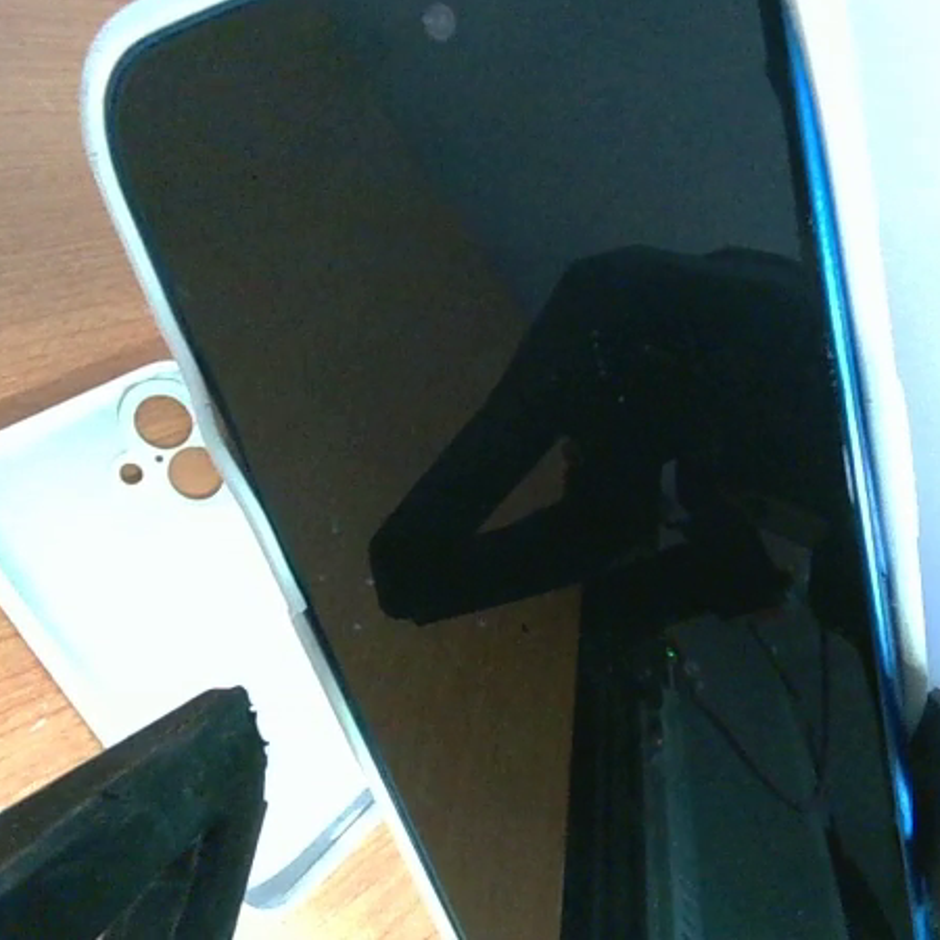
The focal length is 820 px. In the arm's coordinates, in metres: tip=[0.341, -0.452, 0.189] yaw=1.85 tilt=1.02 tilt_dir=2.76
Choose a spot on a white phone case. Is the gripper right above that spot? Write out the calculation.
White phone case: at (134, 585)
Going straight down, the gripper lands at: (583, 740)
Offset right in the image ≈ -0.001 m
Offset up in the image ≈ 0.035 m
Image right, in the arm's axes = (cos(yaw), sin(yaw)) = (cos(1.85), sin(1.85)) = (-0.276, 0.961)
Image up, in the arm's axes = (-sin(yaw), cos(yaw)) = (-0.961, -0.276)
Move = offset right · image right + offset up · image up = -0.001 · (-0.276, 0.961) + 0.035 · (-0.961, -0.276) = (-0.033, -0.011) m
Goal = tip + move = (0.341, -0.452) + (-0.033, -0.011) = (0.308, -0.463) m
Distance to move = √((-0.033)² + (-0.011)²) = 0.035 m
Lined up (within 0.02 m)? 0.035 ≥ 0.02, so no
